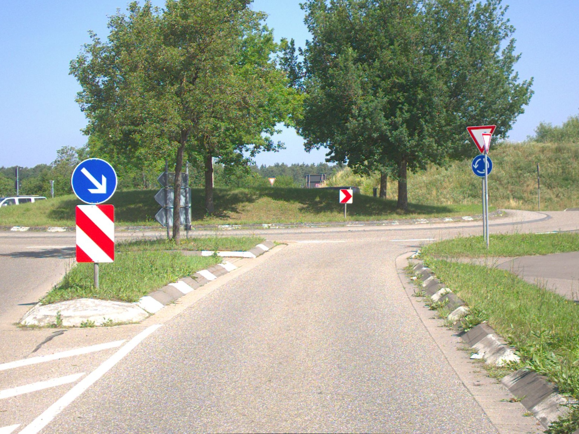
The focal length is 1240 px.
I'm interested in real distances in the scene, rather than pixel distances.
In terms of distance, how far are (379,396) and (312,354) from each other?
7.53 feet

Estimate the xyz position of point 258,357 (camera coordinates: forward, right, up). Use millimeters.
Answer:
(11495, -287, -1298)

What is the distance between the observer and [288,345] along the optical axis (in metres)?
12.3

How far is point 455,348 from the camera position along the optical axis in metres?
12.4

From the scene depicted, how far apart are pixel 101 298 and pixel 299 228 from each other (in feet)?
88.1

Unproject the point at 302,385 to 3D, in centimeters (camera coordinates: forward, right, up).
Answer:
(984, 11, -133)

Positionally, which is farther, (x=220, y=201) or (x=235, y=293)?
(x=220, y=201)

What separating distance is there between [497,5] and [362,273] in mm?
26115

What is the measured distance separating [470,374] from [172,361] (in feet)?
8.74

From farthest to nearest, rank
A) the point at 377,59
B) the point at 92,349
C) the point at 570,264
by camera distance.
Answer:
the point at 377,59, the point at 570,264, the point at 92,349

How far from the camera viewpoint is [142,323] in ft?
47.2

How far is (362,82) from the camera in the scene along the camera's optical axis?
4637 cm

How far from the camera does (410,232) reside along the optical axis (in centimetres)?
4093

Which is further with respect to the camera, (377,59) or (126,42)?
(377,59)

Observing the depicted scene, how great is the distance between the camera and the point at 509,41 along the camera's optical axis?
153 feet

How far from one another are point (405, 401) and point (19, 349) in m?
4.58

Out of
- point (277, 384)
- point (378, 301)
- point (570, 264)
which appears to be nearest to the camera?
point (277, 384)

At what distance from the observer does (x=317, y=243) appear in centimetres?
3532

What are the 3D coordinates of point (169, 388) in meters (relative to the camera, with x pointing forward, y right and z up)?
(9.71, -0.93, -1.34)

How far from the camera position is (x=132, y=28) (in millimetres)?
29748

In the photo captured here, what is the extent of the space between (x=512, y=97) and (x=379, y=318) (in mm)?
33984

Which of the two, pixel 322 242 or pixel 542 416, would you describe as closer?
pixel 542 416

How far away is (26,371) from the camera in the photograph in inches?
418
